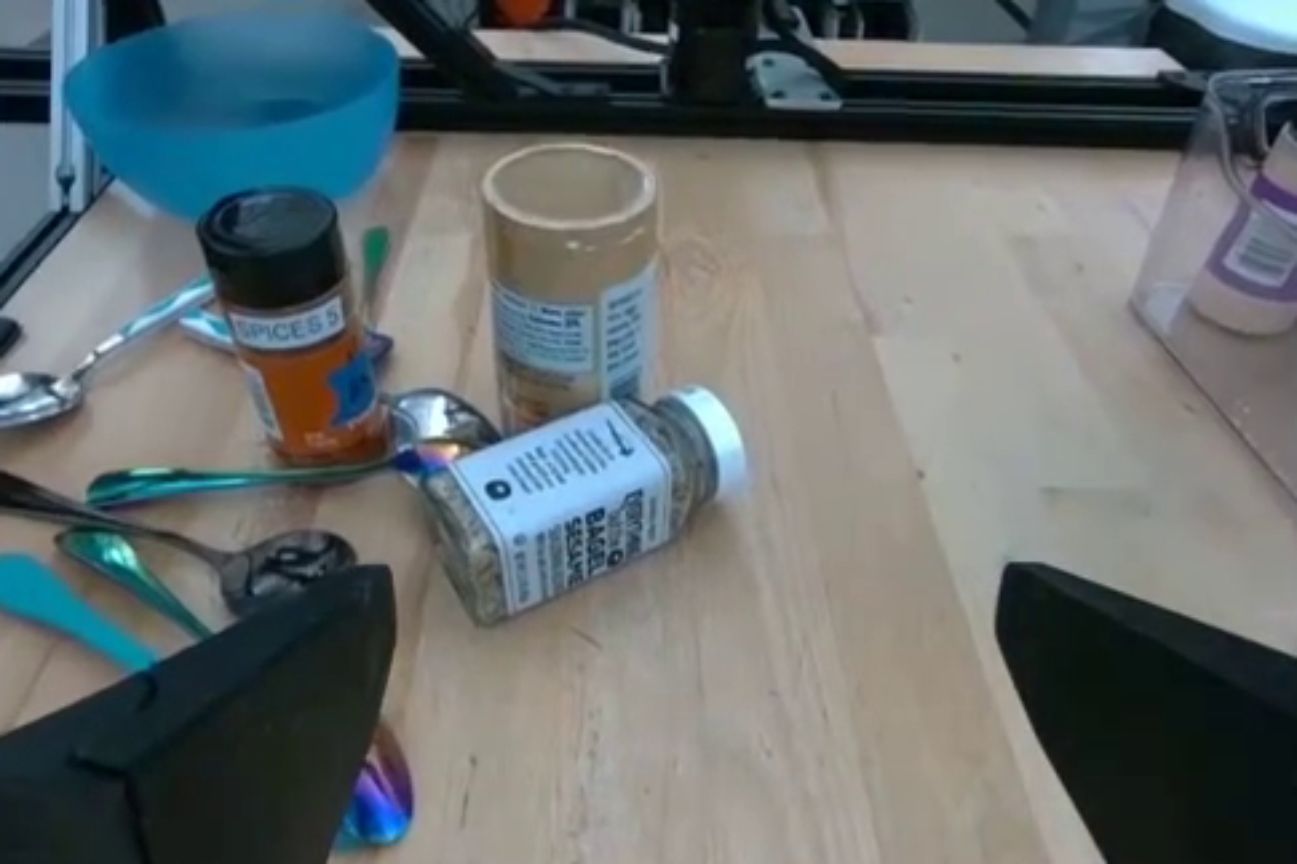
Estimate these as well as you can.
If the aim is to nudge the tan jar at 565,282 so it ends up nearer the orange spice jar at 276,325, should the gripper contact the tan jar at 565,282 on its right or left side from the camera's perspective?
right

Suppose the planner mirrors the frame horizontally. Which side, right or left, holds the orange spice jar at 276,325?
right

